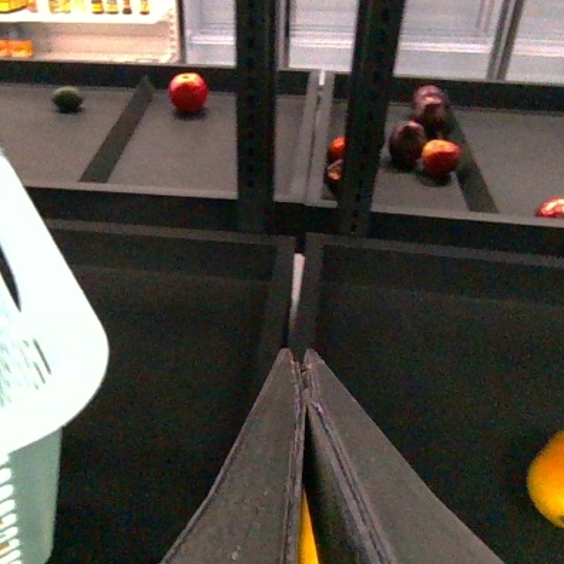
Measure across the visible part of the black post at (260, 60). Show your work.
True size ≈ 4.9 cm
Endpoints: (237, 60), (275, 60)
Size in pixels = 275 − 237 = 38 px
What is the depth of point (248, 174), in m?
0.806
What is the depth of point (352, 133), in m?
0.756
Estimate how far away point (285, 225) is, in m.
0.898
